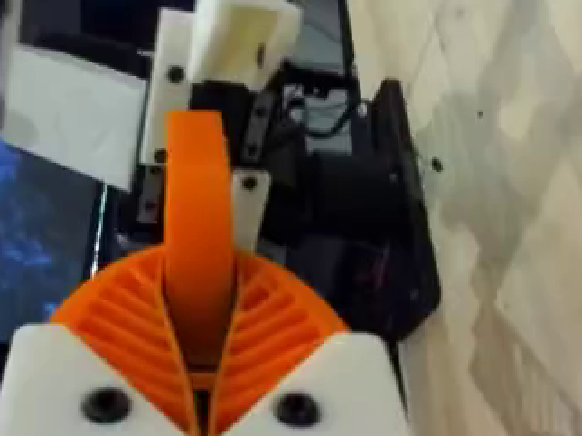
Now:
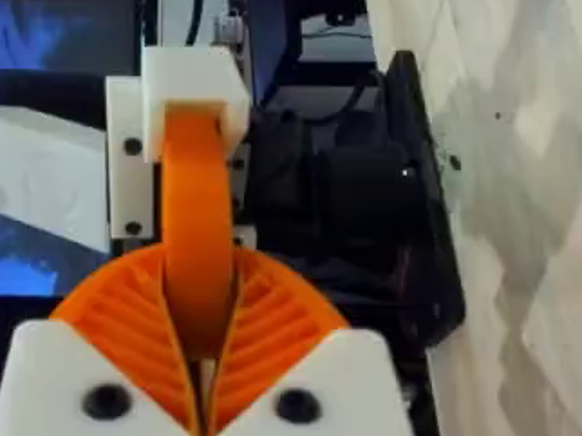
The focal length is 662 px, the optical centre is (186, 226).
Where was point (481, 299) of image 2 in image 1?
[456, 281]
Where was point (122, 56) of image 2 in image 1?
hidden
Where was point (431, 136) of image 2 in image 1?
[414, 149]
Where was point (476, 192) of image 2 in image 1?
[456, 187]
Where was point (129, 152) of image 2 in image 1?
[172, 80]
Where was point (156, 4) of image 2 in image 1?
hidden
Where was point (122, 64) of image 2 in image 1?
hidden
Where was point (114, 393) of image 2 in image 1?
on the gripper
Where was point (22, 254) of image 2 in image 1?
out of view
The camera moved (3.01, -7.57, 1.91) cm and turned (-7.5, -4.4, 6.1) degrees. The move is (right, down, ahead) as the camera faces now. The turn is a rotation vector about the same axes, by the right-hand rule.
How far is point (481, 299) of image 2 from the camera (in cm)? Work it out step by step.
Same point in image 1: (456, 281)
Lens distortion: small
With the camera's turn undone = (456, 281) rotated by (7.5, 4.4, -6.1) degrees = (517, 162)
Disparity in y = 162 − 299 = -137 px
Pixels from centre = 162 − 226 = -64 px
Depth = (focal length × move down − pixels from centre × move ahead) ÷ disparity = (662 × (-7.57) − (-64) × 1.91) ÷ (-137) = (-5011.34 − (-122.24)) ÷ (-137) = -4889.1 ÷ (-137) = 35.7 cm
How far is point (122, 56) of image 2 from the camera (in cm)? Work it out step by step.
Same point in image 1: hidden, so can't triangulate
Depth ≈ 263.0 cm
